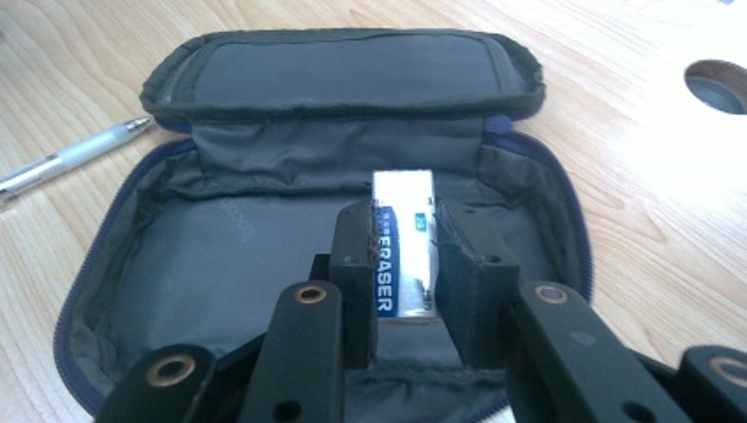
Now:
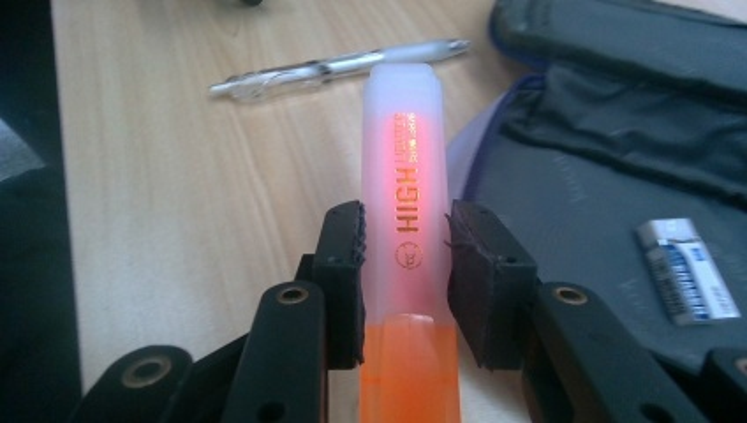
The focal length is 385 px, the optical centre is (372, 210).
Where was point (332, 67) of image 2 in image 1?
[5, 187]
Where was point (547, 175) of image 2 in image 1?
[217, 224]
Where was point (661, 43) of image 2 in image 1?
[295, 74]
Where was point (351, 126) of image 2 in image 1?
[40, 235]
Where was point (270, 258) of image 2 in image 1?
out of view
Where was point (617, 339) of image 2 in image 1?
on the gripper
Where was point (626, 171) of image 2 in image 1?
[293, 195]
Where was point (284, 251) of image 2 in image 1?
out of view
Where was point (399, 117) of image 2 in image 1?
out of view
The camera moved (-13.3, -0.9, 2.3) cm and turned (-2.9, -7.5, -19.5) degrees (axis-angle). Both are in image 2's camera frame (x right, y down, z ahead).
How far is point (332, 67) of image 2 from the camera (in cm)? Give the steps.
Match in image 1: (5, 187)
Lens distortion: small
Without the rotation = (5, 187) rotated by (2.9, 7.5, 19.5) degrees = (115, 69)
Parallax in x = 115 - 332 = -217 px
Pixels from centre = 115 - 372 = -257 px
Depth = (focal length · move right - pixels from centre · move ahead) / parallax = (385 · (-13.3) - (-257) · 2.3) / (-217) = (-5120.5 - (-591.1)) / (-217) = -4529.4 / (-217) = 20.9 cm
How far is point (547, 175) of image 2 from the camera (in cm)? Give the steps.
Match in image 1: (217, 224)
Lens distortion: small
Without the rotation = (217, 224) rotated by (2.9, 7.5, 19.5) degrees = (279, 162)
Parallax in x = 279 - 547 = -268 px
Pixels from centre = 279 - 372 = -93 px
Depth = (focal length · move right - pixels from centre · move ahead) / parallax = (385 · (-13.3) - (-93) · 2.3) / (-268) = (-5120.5 - (-213.9)) / (-268) = -4906.6 / (-268) = 18.3 cm
